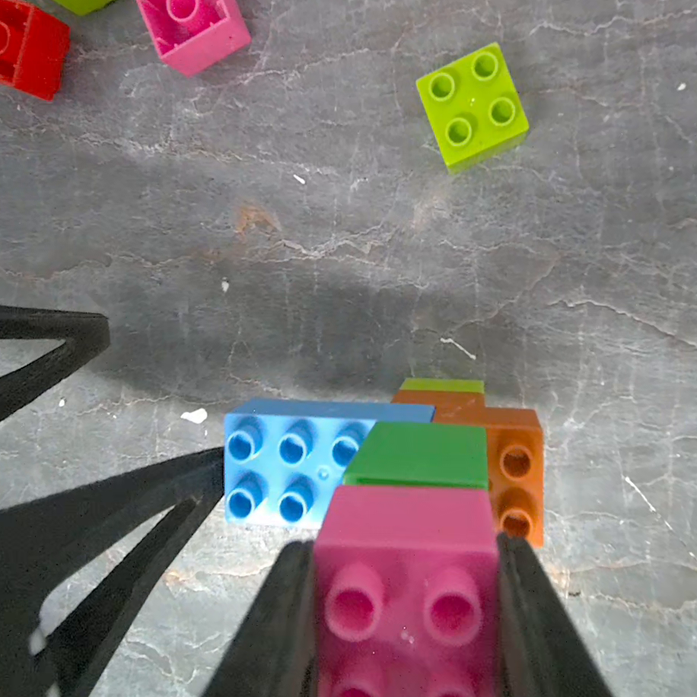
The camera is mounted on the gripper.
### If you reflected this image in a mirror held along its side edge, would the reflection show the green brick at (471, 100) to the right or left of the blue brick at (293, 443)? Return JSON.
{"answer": "left"}

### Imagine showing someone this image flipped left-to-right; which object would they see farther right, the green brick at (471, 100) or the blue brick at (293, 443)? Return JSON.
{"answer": "the blue brick"}

